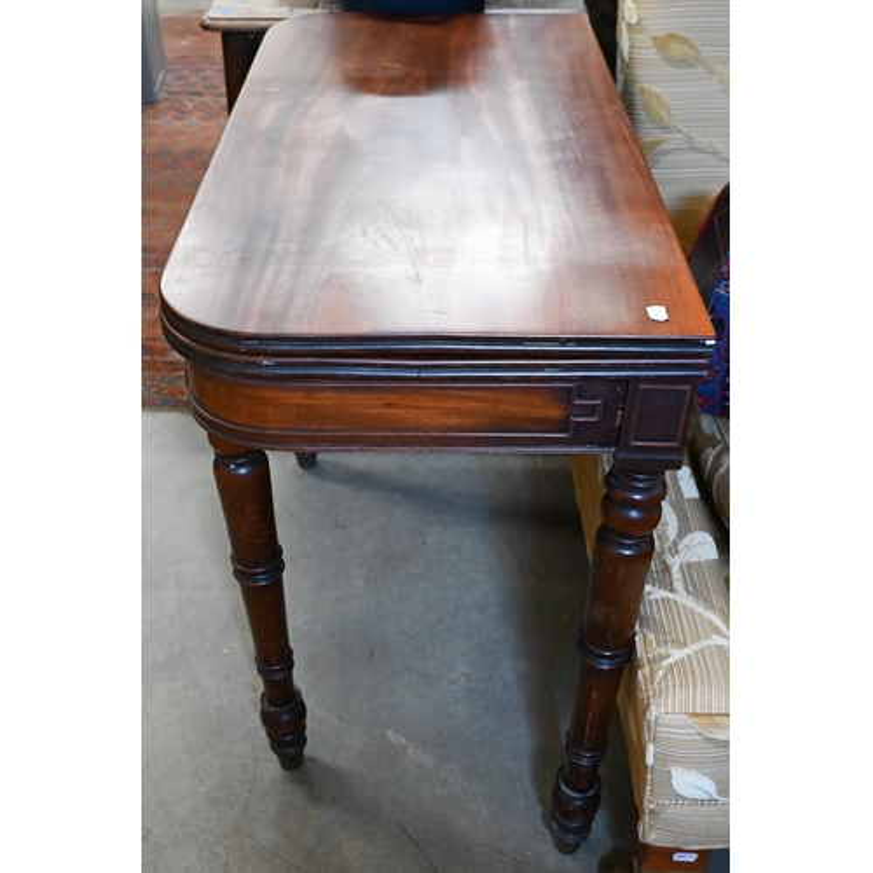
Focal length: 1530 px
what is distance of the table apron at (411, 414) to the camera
About 132.5 centimeters
